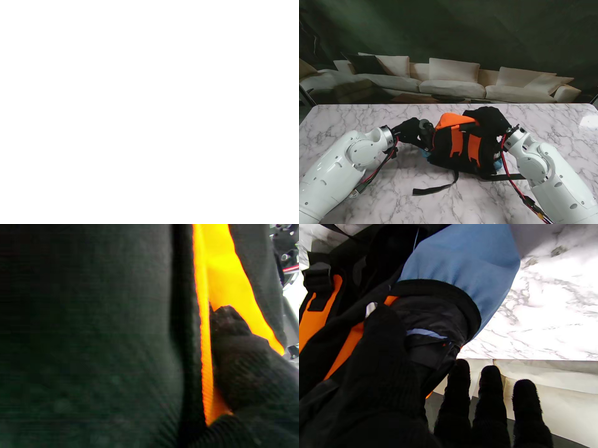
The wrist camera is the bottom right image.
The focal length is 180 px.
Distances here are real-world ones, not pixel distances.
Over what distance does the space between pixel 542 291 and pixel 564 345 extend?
15.7 cm

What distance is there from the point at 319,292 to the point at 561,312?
336mm

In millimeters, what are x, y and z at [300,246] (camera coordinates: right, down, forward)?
(-237, -143, 285)

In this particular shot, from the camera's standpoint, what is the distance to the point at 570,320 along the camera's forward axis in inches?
9.99

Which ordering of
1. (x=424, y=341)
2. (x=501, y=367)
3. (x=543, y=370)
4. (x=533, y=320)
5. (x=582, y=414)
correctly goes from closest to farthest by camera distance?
(x=424, y=341) → (x=533, y=320) → (x=582, y=414) → (x=543, y=370) → (x=501, y=367)

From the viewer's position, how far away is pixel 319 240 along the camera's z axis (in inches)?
10.14

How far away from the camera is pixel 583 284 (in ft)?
0.631

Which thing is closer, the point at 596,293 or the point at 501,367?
the point at 596,293

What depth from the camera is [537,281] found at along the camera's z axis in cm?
20.8

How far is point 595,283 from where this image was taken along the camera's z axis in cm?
18.7

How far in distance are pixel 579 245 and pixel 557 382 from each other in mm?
502

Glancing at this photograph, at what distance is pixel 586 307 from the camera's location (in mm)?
221

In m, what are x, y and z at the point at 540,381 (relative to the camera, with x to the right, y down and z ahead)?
(0.306, 0.151, 0.581)

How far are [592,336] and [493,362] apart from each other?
0.469m

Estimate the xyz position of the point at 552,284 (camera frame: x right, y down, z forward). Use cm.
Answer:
(12.0, -5.8, 20.7)

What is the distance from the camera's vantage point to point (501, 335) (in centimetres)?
36.1

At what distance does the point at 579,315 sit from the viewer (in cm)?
23.9

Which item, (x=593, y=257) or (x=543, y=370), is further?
(x=543, y=370)

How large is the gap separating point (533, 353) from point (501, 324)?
5.11 inches

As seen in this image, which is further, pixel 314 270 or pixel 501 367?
pixel 501 367

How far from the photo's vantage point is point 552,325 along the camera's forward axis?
277 millimetres

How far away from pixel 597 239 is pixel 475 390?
0.659 m

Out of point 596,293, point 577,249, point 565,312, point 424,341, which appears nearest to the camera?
point 424,341
